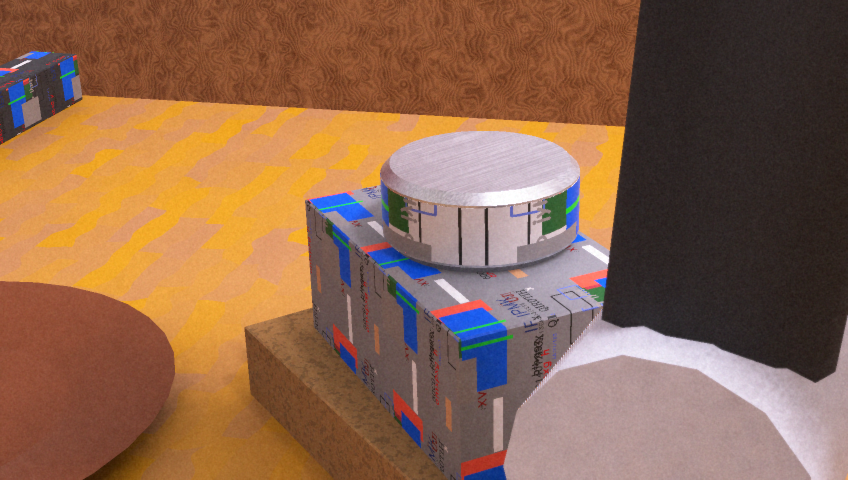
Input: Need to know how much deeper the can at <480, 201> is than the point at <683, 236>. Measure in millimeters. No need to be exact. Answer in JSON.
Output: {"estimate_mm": 209}
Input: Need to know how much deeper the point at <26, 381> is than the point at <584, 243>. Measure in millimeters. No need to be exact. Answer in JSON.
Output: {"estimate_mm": 116}
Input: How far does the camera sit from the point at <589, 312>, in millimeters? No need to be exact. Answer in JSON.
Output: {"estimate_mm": 495}
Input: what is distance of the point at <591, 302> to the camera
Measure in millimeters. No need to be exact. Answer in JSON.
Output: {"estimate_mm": 498}
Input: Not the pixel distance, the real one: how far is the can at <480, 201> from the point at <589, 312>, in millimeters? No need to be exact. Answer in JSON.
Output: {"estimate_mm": 62}
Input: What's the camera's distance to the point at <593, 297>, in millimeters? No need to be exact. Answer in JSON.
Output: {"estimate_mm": 501}
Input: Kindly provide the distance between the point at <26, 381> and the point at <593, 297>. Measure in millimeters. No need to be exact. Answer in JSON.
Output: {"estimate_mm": 321}
